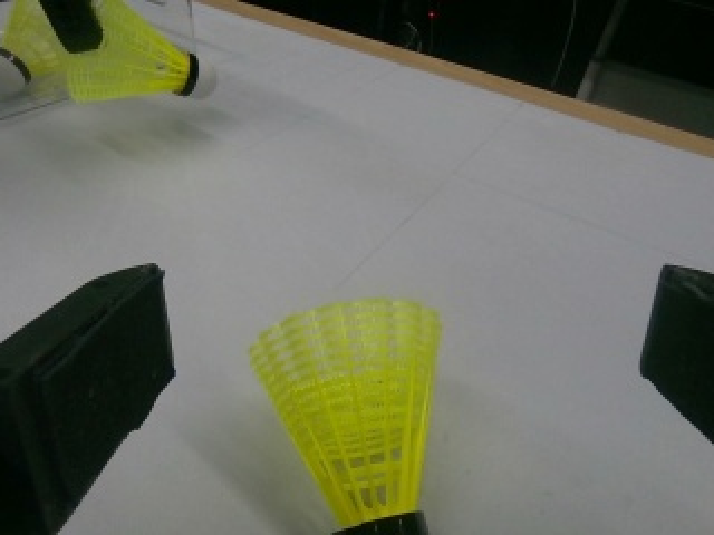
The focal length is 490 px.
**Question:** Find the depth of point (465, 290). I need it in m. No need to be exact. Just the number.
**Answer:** 0.23

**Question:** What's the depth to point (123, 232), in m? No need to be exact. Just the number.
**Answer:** 0.24

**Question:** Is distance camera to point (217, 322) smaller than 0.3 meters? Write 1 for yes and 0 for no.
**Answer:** 1

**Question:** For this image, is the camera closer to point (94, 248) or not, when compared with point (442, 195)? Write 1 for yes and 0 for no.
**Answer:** 1

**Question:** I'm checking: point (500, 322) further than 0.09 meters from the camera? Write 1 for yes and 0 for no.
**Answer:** 1

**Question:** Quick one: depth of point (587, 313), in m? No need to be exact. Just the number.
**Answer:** 0.23

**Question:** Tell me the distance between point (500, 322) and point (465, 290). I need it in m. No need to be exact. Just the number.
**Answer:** 0.02

